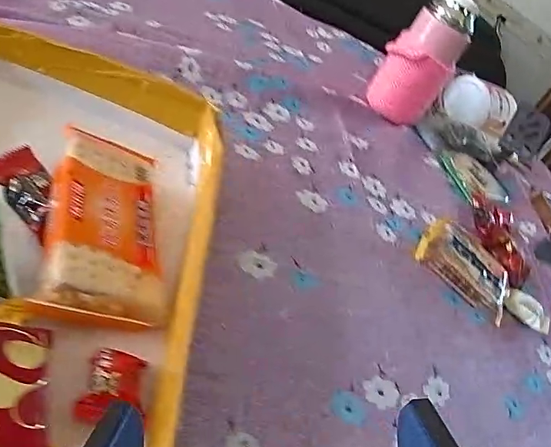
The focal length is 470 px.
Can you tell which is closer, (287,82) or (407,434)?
(407,434)

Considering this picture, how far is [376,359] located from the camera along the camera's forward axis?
28.2 cm

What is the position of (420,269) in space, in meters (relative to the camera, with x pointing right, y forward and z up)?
(0.119, 0.374, -0.036)

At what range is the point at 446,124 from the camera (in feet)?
1.968

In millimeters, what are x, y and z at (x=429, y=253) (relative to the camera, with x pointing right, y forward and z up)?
(128, 380, -23)

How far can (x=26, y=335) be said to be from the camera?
15.3cm

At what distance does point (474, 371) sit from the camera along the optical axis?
0.319 m

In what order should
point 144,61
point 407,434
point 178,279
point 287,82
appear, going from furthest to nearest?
point 287,82, point 144,61, point 178,279, point 407,434

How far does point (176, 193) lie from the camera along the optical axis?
0.299 m

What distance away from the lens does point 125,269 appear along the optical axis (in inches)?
8.44

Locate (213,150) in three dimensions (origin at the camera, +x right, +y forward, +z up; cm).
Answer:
(-3.7, 28.5, 4.5)

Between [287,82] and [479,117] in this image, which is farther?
[479,117]

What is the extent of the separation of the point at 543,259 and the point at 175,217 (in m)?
0.276

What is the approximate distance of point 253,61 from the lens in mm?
516

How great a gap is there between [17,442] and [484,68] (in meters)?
1.753

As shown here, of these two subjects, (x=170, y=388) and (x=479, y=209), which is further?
(x=479, y=209)

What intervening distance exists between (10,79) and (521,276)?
47.4cm

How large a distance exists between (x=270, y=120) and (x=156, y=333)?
260 mm

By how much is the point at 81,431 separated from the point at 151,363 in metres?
0.046

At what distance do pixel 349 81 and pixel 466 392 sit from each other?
43.2 cm

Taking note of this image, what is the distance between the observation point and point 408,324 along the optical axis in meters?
0.319

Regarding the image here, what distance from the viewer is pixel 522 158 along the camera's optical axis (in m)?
0.571

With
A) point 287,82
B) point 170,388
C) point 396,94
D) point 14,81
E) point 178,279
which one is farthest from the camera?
point 396,94
